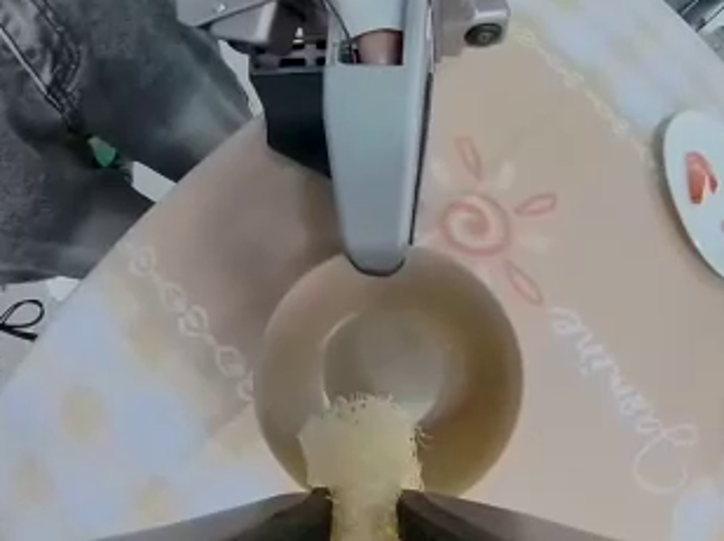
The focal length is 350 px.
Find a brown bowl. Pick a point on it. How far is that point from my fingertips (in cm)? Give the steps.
Where the fingertips would meet: at (342, 486), depth ≈ 10.7 cm
Brown bowl: at (422, 336), depth ≈ 19.5 cm
Forward = object depth - fingertip depth = 19.5 - 10.7 = 8.8 cm
Right of the fingertips ≈ 3.9 cm
Down from the fingertips ≈ -4.5 cm
Distance = √(forward² + right² + down²) = √(8.8² + 3.9² + (-4.5)²) = 10.6 cm
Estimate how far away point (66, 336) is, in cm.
19.5
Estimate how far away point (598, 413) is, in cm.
20.5
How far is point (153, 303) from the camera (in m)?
0.200
